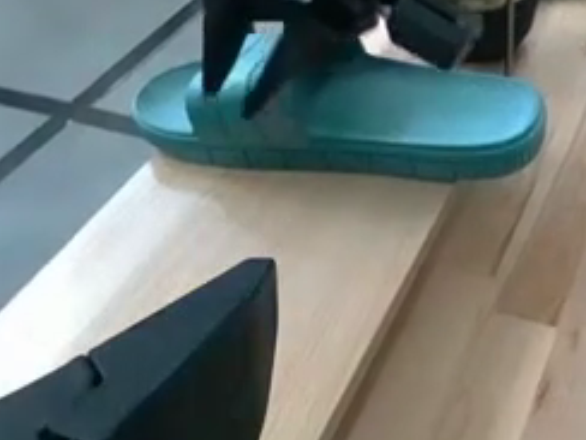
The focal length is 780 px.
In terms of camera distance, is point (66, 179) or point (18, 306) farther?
point (66, 179)

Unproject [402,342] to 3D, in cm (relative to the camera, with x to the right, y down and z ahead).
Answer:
(6.1, 6.7, 43.0)

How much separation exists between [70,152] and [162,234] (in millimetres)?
1789

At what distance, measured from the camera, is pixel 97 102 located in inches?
91.95

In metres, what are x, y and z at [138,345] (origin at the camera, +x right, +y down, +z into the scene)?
(-0.015, 0.012, 0.082)

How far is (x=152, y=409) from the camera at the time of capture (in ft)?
0.233

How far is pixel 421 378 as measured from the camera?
0.411 meters

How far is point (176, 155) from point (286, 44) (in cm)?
12.3

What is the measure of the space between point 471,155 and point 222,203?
15.2cm

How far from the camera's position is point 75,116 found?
230.1 cm

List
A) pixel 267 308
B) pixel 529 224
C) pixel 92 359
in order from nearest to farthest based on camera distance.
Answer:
pixel 92 359 < pixel 267 308 < pixel 529 224

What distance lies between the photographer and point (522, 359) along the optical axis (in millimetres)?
406

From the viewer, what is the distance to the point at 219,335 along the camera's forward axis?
0.085 m

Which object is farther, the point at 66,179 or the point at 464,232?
the point at 66,179

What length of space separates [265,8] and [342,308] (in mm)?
160

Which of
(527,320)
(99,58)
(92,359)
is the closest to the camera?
(92,359)

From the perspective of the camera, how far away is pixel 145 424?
0.070m

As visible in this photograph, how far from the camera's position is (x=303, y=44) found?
1.407ft

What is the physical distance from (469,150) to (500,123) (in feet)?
0.080

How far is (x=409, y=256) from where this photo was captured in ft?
1.364

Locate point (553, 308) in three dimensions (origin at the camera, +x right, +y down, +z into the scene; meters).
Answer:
(0.147, 0.050, 0.425)

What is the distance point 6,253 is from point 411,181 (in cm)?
163.6

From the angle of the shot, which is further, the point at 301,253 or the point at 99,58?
the point at 99,58
